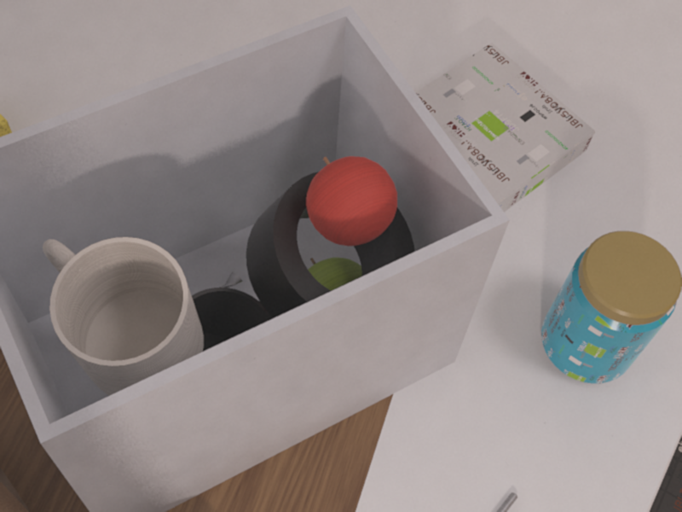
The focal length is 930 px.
Between the mug @ (x=123, y=310) and the spot at pixel (x=240, y=229), the one lying at greater depth is the spot at pixel (x=240, y=229).
The spot at pixel (x=76, y=10) is farther from the camera than the jar @ (x=611, y=306) by 276 millimetres.
In this image, the depth of the spot at pixel (x=465, y=250) is roughly 578 millimetres.
In this image, the depth of the spot at pixel (x=291, y=391) is roughly 623 millimetres.
Comparing the spot at pixel (x=378, y=351) and the spot at pixel (x=312, y=142), the more distant object is the spot at pixel (x=312, y=142).
The distance between the camera and the spot at pixel (x=408, y=357) comes out to 692 millimetres.
A straight line from the mug @ (x=123, y=310) to the jar @ (x=611, y=306) would be 342 millimetres long.
